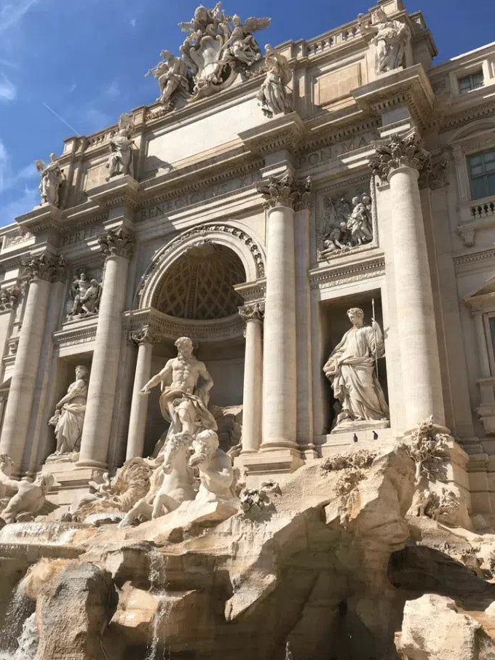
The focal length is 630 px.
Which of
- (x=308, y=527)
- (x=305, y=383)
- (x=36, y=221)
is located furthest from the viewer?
(x=36, y=221)

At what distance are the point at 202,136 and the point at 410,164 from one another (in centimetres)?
843

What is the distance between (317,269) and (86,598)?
1166 centimetres

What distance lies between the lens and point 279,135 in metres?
18.9

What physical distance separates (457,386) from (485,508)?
2.95 m

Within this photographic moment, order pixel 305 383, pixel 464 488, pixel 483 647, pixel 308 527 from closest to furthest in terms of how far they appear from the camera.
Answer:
pixel 483 647, pixel 308 527, pixel 464 488, pixel 305 383

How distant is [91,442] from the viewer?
19073mm

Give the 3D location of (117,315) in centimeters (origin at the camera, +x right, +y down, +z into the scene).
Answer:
(-429, -48, 2065)

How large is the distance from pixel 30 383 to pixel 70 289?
3769 millimetres

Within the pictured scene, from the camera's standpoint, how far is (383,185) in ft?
56.5

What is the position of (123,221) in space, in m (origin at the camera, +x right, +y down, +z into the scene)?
(-4.30, -3.76, 21.67)

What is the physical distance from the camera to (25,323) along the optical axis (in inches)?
882

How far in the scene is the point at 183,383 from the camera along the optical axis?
1802 centimetres

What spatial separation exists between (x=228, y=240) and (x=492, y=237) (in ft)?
25.6

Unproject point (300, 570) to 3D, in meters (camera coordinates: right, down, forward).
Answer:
(0.79, 3.61, 9.44)

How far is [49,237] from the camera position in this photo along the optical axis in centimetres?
2360

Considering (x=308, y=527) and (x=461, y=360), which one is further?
(x=461, y=360)

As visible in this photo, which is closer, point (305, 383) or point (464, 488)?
point (464, 488)

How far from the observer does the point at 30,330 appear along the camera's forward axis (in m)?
22.2

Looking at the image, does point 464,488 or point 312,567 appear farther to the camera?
point 464,488

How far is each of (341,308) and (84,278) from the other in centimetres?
995

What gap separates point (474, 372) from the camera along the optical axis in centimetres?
1538

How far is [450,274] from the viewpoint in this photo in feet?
54.0
